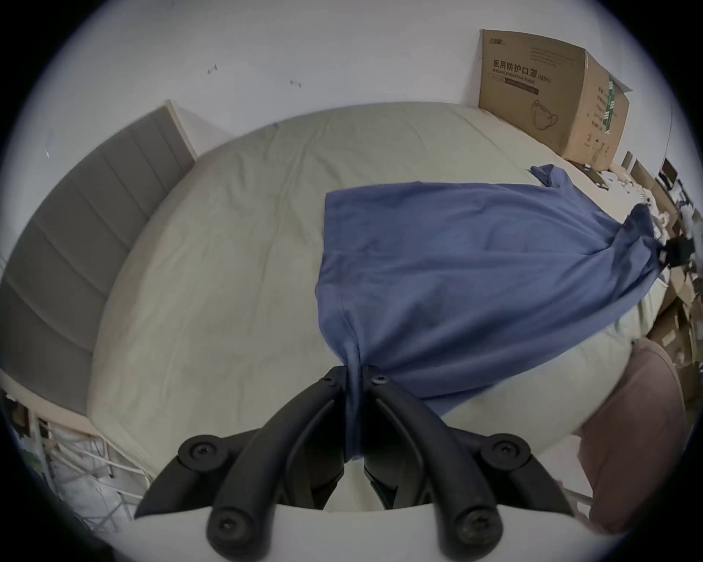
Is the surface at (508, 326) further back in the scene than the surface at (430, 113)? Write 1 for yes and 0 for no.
0
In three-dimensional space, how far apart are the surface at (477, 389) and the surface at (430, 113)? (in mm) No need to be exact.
845 mm
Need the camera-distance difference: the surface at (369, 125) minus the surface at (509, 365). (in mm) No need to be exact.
366 mm
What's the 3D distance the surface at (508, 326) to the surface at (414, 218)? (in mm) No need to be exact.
167 mm
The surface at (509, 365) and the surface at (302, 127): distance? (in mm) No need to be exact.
816 mm
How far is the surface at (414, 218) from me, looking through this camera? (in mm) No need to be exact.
248 mm
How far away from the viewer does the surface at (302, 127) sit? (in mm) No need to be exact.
588 mm
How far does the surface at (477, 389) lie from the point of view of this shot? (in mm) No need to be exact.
140 mm
